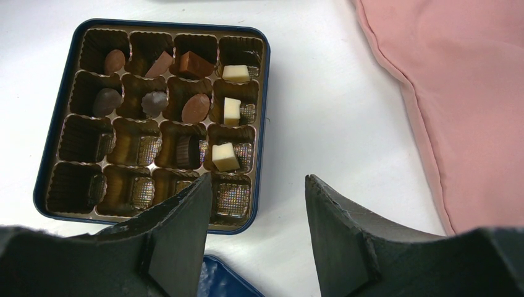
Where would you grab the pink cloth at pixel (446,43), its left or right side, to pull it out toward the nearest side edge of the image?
Right.

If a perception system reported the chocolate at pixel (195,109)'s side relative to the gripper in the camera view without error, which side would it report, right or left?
Left.

